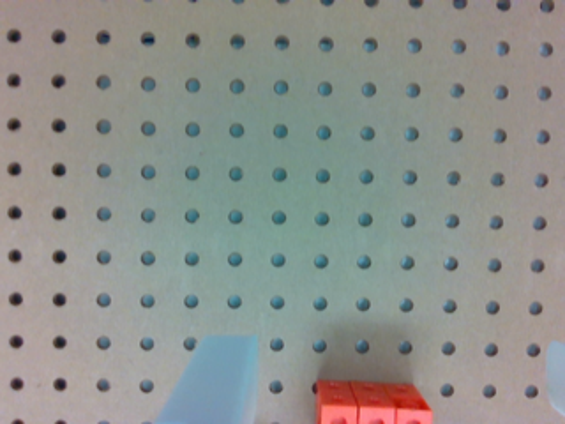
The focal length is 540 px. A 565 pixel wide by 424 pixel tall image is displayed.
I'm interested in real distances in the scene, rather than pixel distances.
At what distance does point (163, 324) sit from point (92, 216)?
2.89 inches

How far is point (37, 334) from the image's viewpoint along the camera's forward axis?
31.2 cm

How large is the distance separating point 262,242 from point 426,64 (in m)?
0.14

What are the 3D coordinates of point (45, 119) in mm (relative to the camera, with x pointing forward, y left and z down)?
(307, 134, -52)

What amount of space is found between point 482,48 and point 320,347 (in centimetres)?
19.4

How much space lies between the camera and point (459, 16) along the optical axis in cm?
30.8

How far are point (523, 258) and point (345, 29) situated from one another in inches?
6.54

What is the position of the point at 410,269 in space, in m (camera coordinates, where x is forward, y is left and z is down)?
(0.313, -0.073, 0.034)

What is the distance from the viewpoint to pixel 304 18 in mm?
306

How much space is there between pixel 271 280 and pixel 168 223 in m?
0.07

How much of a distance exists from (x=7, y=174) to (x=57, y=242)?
0.155 ft

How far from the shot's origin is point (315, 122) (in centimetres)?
30.9

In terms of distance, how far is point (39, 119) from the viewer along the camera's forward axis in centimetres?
30.7

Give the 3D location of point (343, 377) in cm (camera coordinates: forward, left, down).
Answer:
(31.6, -3.5, 9.6)

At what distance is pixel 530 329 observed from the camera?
31.6 centimetres

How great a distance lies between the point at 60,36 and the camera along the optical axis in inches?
12.27

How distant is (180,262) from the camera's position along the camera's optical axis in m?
0.31

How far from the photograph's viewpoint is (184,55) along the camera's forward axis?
12.06 inches
